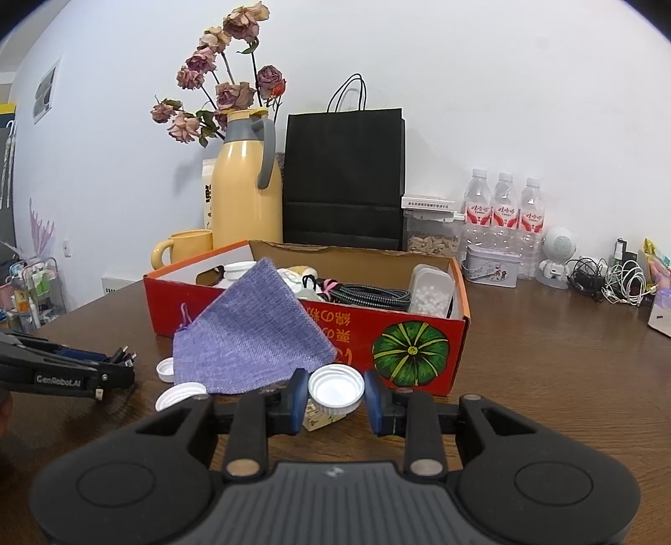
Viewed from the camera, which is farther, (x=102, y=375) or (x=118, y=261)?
(x=118, y=261)

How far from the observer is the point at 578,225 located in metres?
0.557

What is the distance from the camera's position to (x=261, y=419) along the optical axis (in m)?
0.078

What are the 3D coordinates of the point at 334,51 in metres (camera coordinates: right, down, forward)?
(-0.005, -0.619, 0.585)

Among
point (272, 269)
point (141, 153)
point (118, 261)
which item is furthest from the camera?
point (118, 261)

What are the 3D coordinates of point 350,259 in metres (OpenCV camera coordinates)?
(0.021, -0.064, 0.458)

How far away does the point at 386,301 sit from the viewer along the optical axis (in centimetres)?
30.0

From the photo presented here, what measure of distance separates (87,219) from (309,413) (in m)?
1.442

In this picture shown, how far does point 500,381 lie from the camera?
0.839 feet

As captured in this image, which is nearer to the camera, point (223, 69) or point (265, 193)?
point (265, 193)

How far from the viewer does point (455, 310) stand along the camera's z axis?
272mm

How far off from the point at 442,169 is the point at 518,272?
0.284 m

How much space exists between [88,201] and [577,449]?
1.559 metres

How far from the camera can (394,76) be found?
1.888ft

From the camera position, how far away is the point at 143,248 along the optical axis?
3.142 ft

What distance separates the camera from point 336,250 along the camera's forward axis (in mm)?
460

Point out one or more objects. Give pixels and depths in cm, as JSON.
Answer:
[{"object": "white cap", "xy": [336, 388], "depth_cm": 13.5}, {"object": "red box", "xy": [419, 348], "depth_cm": 22.7}]

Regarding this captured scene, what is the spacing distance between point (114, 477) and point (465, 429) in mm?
90
